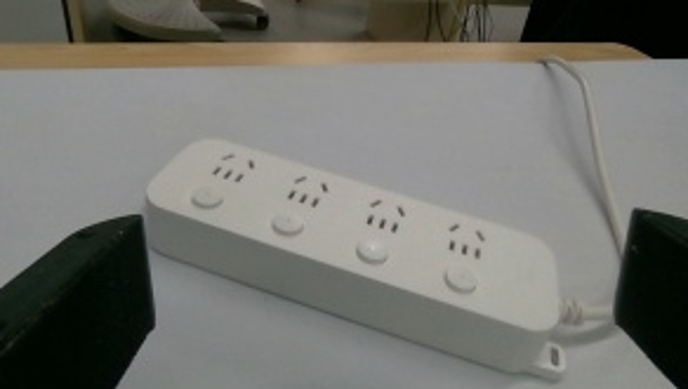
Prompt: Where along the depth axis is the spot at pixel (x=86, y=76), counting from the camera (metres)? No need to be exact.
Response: The depth is 0.38 m.

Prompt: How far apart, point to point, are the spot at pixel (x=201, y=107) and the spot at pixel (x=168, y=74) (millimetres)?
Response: They're about 56 mm apart.

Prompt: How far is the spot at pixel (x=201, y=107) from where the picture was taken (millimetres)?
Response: 375 mm, roughly.

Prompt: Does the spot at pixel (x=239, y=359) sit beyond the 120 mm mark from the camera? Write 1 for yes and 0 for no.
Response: 1

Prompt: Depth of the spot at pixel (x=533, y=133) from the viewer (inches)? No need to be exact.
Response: Its depth is about 17 in.

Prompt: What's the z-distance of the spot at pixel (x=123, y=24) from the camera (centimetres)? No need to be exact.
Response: Roughly 179 cm from the viewpoint.

